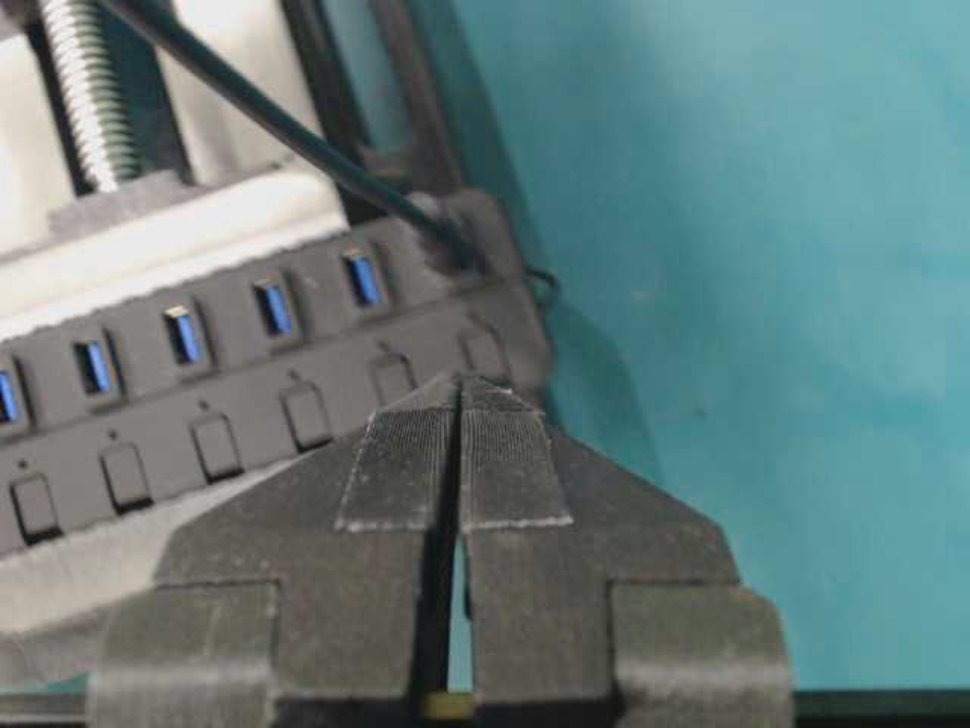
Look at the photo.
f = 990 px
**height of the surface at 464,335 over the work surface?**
5.5 centimeters

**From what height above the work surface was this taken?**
27.0 centimeters

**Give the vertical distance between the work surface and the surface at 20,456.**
6.0 centimeters

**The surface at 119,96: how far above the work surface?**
4.3 centimeters

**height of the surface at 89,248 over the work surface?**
5.8 centimeters

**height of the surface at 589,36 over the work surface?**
0.0 centimeters

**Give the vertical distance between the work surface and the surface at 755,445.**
0.0 centimeters

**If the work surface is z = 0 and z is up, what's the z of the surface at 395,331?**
5.6 centimeters

